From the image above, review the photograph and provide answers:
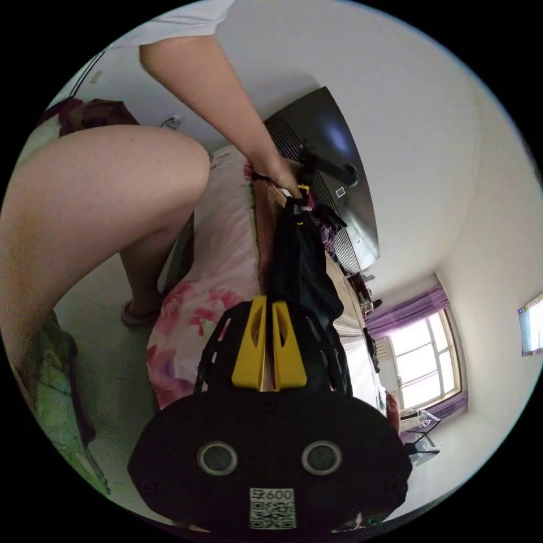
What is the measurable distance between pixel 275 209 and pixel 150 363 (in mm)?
593

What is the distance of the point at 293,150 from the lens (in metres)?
1.022

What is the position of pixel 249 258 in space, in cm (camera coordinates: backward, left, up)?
(-36.2, 4.2, 4.7)

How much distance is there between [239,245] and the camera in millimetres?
381

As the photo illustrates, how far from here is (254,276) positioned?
34.1cm

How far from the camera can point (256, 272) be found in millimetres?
347

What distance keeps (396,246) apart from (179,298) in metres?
3.225

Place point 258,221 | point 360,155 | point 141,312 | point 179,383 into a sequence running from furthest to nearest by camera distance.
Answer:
point 360,155, point 141,312, point 258,221, point 179,383

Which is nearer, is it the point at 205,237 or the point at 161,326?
the point at 161,326

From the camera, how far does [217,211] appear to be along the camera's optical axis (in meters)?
0.489

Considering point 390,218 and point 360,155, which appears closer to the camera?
point 360,155

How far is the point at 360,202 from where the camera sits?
148.5 centimetres

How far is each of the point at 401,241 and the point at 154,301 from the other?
3309 millimetres

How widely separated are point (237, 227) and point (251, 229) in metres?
0.042

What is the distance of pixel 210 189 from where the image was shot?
0.621 metres

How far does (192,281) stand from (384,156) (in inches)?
74.69

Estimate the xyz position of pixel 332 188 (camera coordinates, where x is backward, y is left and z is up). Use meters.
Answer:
(-1.319, -0.617, 0.869)

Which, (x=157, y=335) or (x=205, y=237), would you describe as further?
(x=205, y=237)

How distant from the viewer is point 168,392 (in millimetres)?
208

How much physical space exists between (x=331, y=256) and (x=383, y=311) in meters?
4.358

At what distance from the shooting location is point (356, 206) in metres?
1.519

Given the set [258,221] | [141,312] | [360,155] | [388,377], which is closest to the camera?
[258,221]

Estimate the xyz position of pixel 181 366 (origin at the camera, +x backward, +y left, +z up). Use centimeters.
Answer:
(-22.5, 14.6, -14.7)
